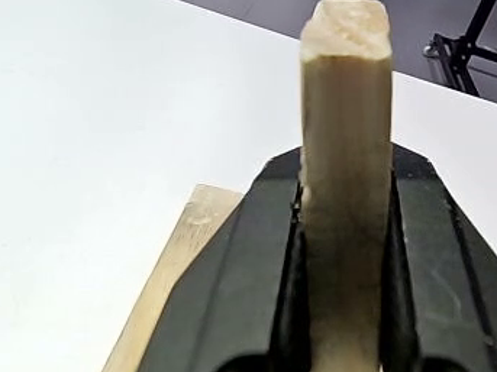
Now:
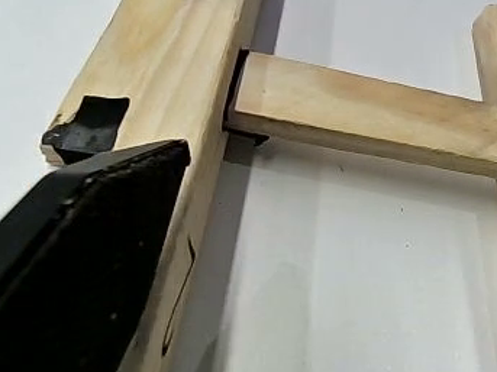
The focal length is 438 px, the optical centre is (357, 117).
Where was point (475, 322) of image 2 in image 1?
out of view
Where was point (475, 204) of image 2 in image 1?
out of view
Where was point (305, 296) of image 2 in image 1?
out of view
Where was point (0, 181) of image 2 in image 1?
out of view
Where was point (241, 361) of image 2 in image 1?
out of view
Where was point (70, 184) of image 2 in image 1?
on the gripper
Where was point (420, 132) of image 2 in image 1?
out of view
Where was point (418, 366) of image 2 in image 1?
out of view
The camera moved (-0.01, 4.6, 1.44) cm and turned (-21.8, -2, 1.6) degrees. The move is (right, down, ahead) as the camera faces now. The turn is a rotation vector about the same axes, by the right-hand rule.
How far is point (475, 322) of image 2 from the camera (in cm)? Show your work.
Match in image 1: out of view, so can't triangulate
Depth by eye: about 13.8 cm
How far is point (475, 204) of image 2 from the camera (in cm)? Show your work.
Match in image 1: out of view, so can't triangulate
Depth by eye: about 16.4 cm
